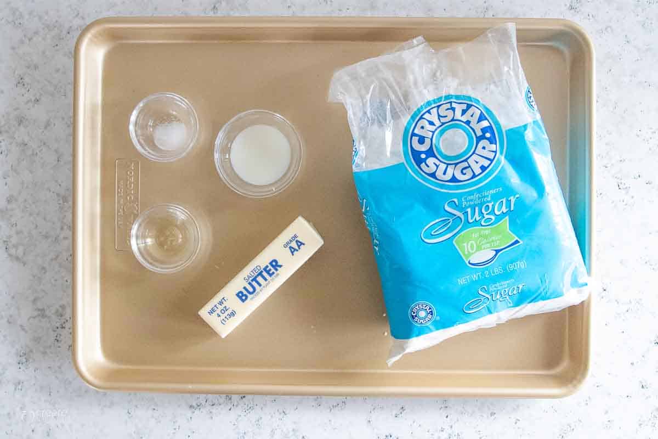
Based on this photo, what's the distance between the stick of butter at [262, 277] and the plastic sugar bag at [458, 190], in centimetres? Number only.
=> 18.0
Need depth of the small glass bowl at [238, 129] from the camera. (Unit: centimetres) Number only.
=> 69.1
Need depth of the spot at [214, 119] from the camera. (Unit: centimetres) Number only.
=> 69.0
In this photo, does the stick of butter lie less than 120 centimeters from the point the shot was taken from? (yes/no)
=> Yes.
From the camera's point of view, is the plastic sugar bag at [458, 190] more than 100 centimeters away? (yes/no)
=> No.
